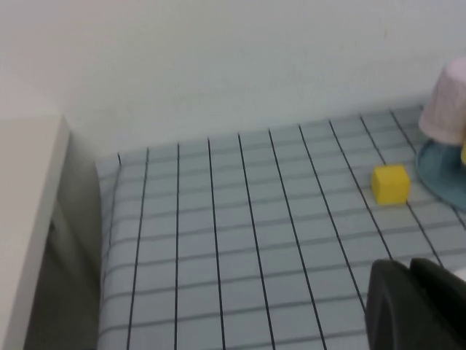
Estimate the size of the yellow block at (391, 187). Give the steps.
True size ≈ 5.4 cm
Edges: (391, 165), (391, 204)
Size in the image = 204 - 165 = 39 px
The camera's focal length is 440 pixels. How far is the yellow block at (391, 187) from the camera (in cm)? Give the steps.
Distance = focal length × true size / size in the image = 440 × 5.4 / 39 = 60.9 cm
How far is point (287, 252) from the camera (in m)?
0.56
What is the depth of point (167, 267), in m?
0.56
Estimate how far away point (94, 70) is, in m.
0.68
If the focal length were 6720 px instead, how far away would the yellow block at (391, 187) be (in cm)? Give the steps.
Distance = focal length × true size / size in the image = 6720 × 5.4 / 39 = 930.5 cm
